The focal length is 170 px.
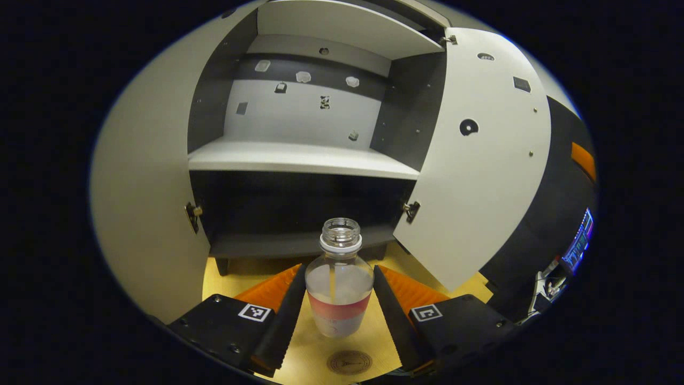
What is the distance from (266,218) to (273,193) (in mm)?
139

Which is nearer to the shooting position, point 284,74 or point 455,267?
point 455,267

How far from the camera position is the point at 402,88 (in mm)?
425

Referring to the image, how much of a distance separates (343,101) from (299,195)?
374 mm

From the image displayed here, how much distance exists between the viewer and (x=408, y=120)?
0.414 meters

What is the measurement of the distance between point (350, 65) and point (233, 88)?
1.232ft

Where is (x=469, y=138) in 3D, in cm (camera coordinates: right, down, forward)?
(24.1, -11.6, 24.3)

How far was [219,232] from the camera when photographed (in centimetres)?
29.6

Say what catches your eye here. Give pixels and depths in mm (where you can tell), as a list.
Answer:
- white cabinet (298,157): 279 mm
- round brown coaster (349,361)
- yellow table (385,331)
- red label band (339,309)

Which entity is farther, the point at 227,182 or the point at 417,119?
the point at 227,182

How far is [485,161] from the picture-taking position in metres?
0.217

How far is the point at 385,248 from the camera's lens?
0.454m

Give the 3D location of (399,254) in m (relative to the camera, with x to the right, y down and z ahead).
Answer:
(0.190, 0.230, 0.510)

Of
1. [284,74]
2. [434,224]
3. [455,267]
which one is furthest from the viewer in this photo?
[284,74]

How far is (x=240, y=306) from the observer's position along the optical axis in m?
0.060

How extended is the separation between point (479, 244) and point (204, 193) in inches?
20.73

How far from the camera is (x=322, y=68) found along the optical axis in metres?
0.394

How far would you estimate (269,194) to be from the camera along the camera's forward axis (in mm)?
492
